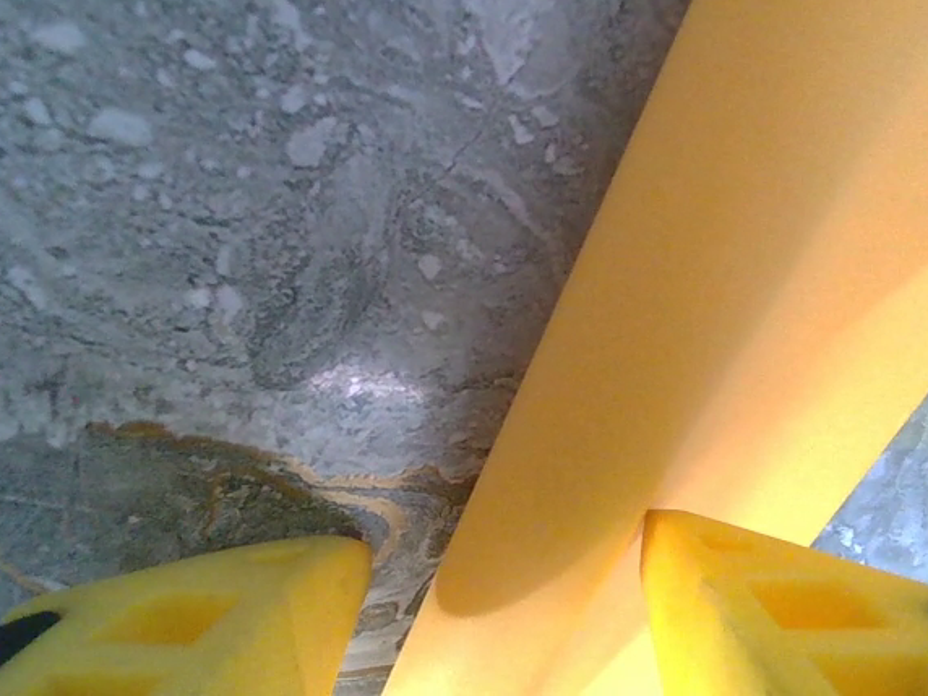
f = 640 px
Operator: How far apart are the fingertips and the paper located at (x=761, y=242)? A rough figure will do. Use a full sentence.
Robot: The separation between the fingertips and the paper located at (x=761, y=242) measures 6cm.
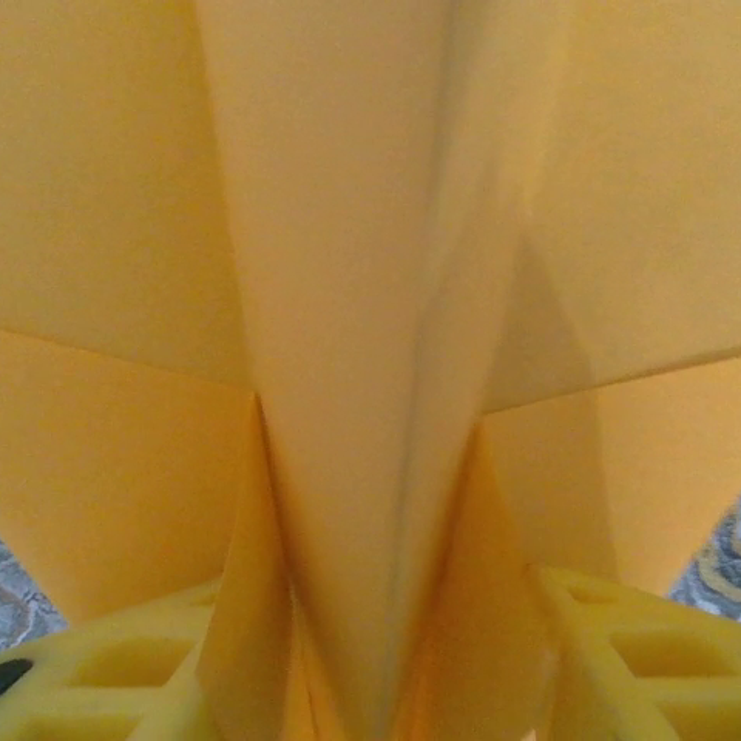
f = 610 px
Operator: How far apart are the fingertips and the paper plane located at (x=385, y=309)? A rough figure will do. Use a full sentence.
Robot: The separation between the fingertips and the paper plane located at (x=385, y=309) measures 5cm.
